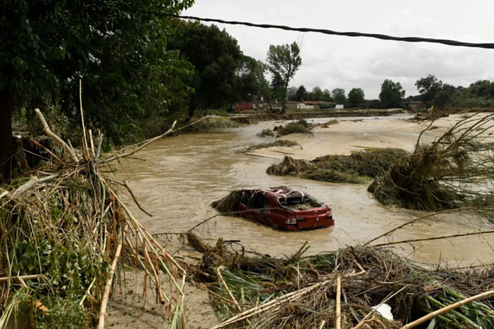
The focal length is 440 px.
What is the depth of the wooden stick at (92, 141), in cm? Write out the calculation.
Endpoints: (89, 129), (93, 157)
Real size ≈ 35.2 cm
Apparent size = √((93 - 89)² + (157 - 129)²) = 28 px
Depth = focal length · real size / apparent size = 440 · 35.2 / 28 = 553.1 cm
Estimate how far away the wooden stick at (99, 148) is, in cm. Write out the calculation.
Endpoints: (101, 132), (96, 161)
Real size ≈ 36.1 cm
Apparent size = √((101 - 96)² + (161 - 132)²) = 29 px
Depth = focal length · real size / apparent size = 440 · 36.1 / 29 = 547.7 cm
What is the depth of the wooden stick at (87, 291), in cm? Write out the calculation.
Endpoints: (96, 277), (79, 306)
Real size ≈ 32.1 cm
Apparent size = √((96 - 79)² + (306 - 277)²) = 34 px
Depth = focal length · real size / apparent size = 440 · 32.1 / 34 = 415.4 cm
